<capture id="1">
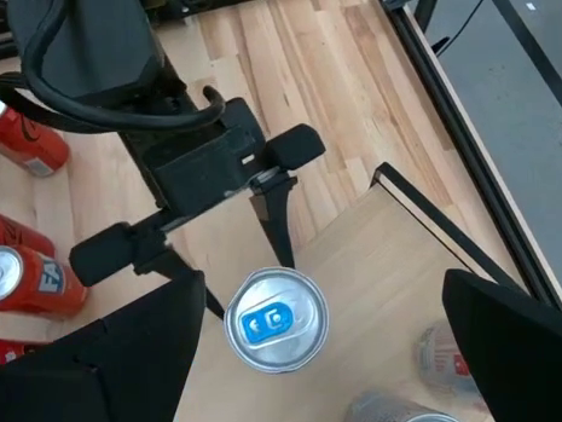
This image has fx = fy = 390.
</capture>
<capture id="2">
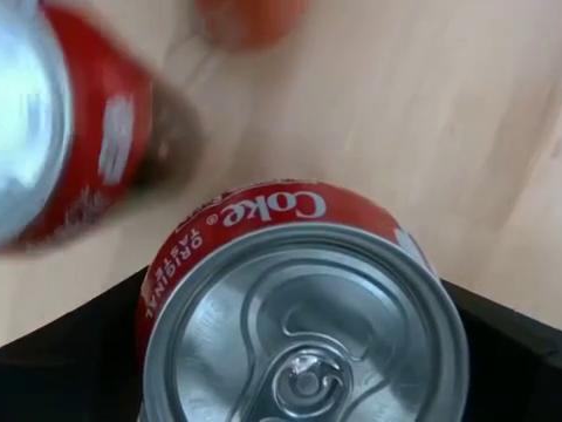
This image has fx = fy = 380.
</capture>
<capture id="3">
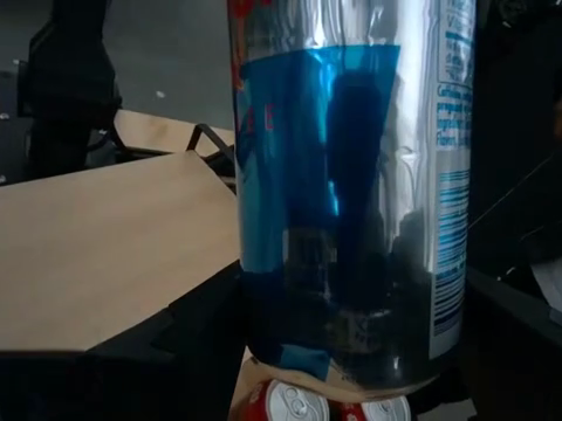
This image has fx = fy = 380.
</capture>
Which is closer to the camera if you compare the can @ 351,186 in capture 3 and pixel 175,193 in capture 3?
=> I'd say the can @ 351,186 in capture 3.
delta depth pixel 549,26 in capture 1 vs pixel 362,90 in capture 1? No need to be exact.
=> My estimate is 115 cm.
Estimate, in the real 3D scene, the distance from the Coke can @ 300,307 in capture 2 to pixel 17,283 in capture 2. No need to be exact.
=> ~19 cm
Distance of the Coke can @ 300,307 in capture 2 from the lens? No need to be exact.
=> I'd say 7 cm.
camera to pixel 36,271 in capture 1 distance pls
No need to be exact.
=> Somewhere near 38 cm.
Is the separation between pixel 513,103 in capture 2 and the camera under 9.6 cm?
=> No
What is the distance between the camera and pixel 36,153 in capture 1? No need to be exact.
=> It's roughly 50 cm from the lens.
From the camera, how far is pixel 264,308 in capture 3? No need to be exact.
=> Roughly 8 cm.
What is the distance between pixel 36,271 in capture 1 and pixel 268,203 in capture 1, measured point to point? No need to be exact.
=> Estimated: 26 cm.
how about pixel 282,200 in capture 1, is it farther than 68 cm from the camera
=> No
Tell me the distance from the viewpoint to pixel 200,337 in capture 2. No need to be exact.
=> Depth: 7 cm.
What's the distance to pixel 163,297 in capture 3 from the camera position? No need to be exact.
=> Roughly 27 cm from the viewpoint.
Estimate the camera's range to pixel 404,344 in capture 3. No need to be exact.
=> I'd say 7 cm.
